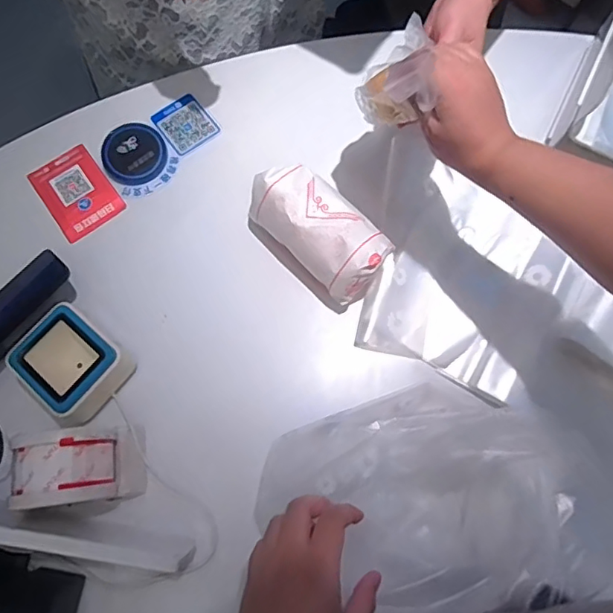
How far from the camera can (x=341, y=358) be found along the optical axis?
23.25 inches

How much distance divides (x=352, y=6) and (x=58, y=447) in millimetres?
1495

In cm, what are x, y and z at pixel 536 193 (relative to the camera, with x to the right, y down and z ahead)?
(17.4, -8.6, 39.5)

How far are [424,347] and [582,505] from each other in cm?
20.7

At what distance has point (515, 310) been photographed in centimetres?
57.7

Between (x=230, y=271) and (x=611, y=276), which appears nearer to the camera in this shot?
(x=611, y=276)

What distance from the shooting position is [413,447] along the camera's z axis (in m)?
0.44

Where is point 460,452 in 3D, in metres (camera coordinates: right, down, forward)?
(0.123, 0.116, 0.432)

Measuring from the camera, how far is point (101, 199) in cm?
62.7

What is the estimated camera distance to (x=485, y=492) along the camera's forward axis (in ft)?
1.73

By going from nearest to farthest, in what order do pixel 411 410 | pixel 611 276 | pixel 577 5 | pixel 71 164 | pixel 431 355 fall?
pixel 611 276
pixel 411 410
pixel 431 355
pixel 71 164
pixel 577 5

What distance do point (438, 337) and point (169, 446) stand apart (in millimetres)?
309

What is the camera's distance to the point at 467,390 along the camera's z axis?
0.56 m

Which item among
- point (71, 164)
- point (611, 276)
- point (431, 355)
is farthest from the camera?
point (71, 164)

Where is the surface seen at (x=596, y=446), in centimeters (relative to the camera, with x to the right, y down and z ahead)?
(29.2, 14.0, 54.9)

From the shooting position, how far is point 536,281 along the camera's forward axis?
578mm

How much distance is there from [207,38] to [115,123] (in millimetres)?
175

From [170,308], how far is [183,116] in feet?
0.84

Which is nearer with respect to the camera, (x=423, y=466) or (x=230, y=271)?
(x=423, y=466)

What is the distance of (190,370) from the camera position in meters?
0.58

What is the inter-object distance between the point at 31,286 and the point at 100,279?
0.242ft

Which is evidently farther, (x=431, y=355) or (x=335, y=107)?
(x=335, y=107)

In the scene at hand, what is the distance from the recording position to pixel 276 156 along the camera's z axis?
646 mm
